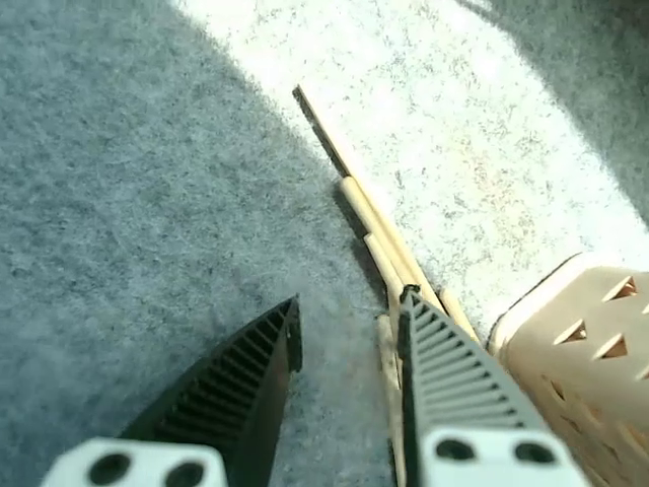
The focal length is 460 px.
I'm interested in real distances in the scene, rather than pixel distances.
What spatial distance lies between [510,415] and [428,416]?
0.048ft

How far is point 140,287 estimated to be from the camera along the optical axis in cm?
15.0

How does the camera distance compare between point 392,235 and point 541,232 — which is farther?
point 541,232

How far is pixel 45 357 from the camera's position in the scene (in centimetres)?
14.4

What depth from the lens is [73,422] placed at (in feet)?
0.487

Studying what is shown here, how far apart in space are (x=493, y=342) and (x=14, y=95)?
0.193 meters

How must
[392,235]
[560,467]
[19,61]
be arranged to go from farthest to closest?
1. [392,235]
2. [19,61]
3. [560,467]

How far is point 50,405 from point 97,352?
0.85 inches

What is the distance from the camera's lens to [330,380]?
17.5 cm

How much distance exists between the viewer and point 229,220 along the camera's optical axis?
0.157 metres

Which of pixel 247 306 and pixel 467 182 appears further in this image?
pixel 467 182

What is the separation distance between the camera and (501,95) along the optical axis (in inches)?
7.30

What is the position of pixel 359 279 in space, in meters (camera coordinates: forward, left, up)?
(0.175, -0.013, -0.014)

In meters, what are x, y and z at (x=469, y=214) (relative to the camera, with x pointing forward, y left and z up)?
(0.186, -0.059, 0.012)

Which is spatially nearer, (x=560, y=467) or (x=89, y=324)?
(x=560, y=467)

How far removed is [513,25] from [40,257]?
0.629ft

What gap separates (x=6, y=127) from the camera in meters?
0.134

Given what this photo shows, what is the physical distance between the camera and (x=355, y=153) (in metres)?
0.168

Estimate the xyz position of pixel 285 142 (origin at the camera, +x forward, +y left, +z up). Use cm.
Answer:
(16.1, 1.4, 3.5)

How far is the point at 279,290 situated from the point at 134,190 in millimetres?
59

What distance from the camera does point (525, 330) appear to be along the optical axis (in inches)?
7.38

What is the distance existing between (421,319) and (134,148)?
0.103 m

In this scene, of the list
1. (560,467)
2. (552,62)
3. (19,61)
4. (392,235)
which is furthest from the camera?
(552,62)
